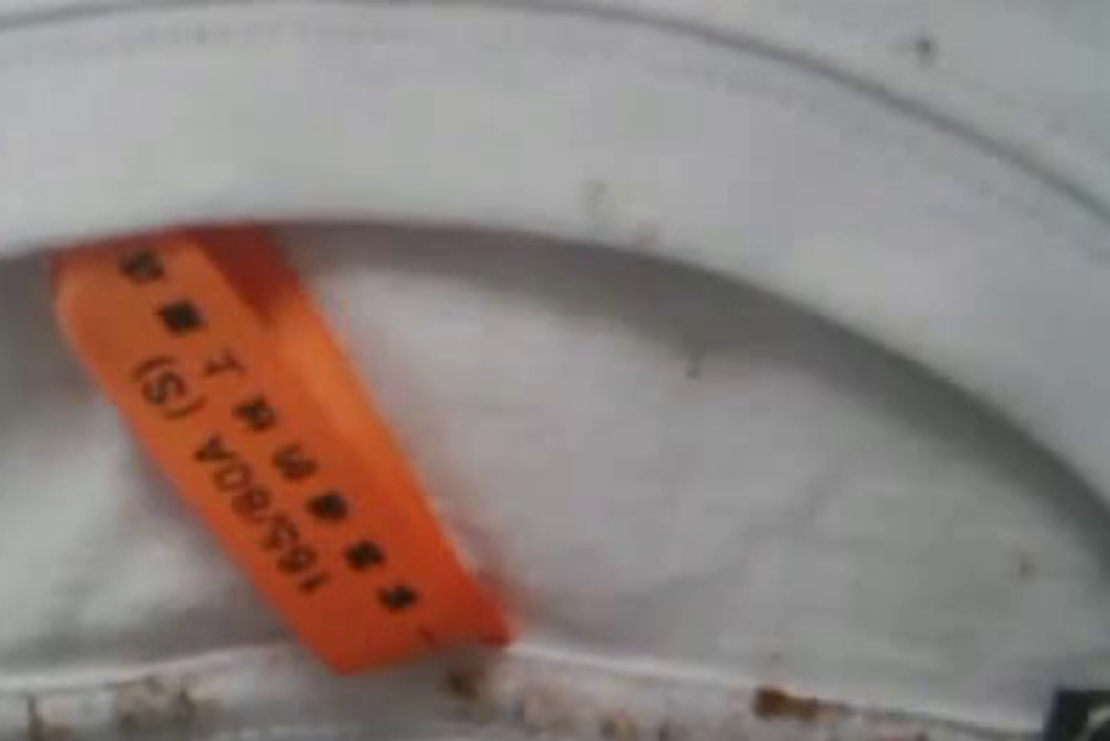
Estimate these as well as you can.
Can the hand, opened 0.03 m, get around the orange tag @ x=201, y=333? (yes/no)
yes
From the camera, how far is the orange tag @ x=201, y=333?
~11.1 cm
